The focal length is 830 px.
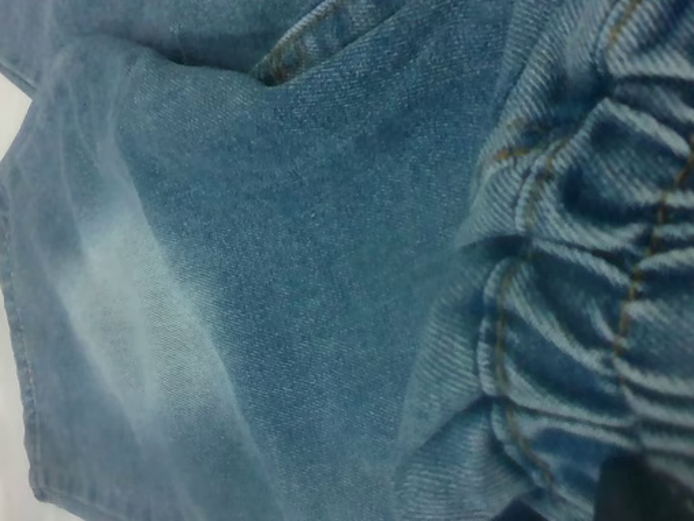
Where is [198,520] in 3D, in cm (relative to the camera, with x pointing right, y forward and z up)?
(-6.0, 33.1, -10.4)

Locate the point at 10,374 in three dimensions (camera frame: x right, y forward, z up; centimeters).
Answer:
(-19.4, 48.1, -6.6)

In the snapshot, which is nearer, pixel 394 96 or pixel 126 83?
pixel 394 96

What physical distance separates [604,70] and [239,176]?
5.27 inches

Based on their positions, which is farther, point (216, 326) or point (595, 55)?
point (216, 326)

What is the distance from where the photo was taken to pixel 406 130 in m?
0.212

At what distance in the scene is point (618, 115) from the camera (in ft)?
0.488

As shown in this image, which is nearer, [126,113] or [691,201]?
[691,201]

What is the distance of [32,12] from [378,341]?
262 millimetres

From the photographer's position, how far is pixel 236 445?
0.298 m

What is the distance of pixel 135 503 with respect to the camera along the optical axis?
0.377m

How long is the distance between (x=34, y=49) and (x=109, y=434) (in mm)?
184

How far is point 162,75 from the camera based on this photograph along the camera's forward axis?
11.10 inches

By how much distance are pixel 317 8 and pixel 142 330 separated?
163 millimetres

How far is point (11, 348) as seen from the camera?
47.3 cm

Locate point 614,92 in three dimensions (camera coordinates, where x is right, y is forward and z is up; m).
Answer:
(0.048, 0.150, 0.030)

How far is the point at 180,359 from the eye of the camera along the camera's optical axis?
31.9cm

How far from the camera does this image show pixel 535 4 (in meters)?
0.168

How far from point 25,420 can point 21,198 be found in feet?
0.408

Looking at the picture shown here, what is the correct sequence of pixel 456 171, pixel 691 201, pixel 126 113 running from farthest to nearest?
1. pixel 126 113
2. pixel 456 171
3. pixel 691 201

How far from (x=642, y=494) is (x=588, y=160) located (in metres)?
0.064

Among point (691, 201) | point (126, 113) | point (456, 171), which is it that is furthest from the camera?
point (126, 113)

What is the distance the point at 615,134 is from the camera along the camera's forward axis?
0.149 meters
